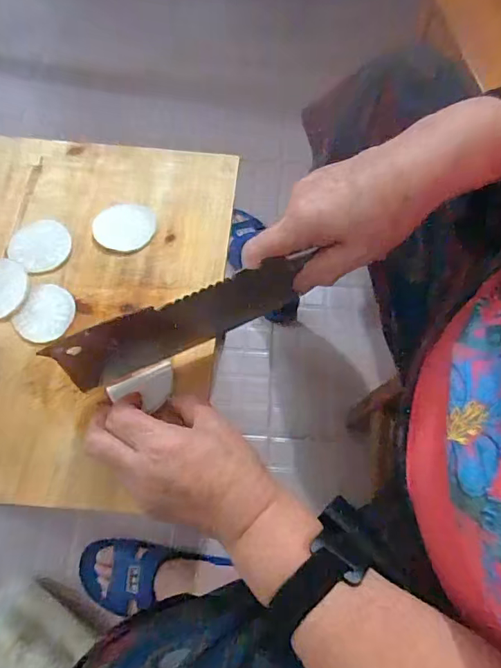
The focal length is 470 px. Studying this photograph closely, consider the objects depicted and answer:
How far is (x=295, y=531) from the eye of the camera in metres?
0.306

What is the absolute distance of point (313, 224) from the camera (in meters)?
0.300

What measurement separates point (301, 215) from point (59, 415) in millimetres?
250

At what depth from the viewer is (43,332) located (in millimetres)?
409

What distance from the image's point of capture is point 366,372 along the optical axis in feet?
2.794

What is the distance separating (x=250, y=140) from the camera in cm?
117.9

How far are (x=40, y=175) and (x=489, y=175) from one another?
1.348 feet

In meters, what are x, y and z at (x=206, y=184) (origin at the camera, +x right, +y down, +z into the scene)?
(-0.043, -0.147, 0.465)

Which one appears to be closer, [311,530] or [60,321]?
[311,530]

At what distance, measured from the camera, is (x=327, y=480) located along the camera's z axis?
78.5cm

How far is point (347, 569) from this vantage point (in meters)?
0.292

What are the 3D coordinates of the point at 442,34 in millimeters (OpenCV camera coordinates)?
(276, -431, 679)

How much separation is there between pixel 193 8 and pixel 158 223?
1641 millimetres

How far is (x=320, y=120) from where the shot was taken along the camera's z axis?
2.196 feet

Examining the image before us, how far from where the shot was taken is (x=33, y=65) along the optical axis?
48.65 inches

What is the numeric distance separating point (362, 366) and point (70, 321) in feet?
1.882

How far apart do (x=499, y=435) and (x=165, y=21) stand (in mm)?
1939

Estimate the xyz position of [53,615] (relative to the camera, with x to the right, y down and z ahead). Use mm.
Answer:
(-274, 393, 658)

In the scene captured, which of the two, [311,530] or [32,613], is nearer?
[311,530]

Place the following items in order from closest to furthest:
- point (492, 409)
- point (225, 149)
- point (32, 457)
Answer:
1. point (492, 409)
2. point (32, 457)
3. point (225, 149)

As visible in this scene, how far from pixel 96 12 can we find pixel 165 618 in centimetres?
195.7

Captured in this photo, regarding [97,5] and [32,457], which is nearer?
[32,457]

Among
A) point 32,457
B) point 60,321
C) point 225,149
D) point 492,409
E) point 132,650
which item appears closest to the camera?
point 492,409
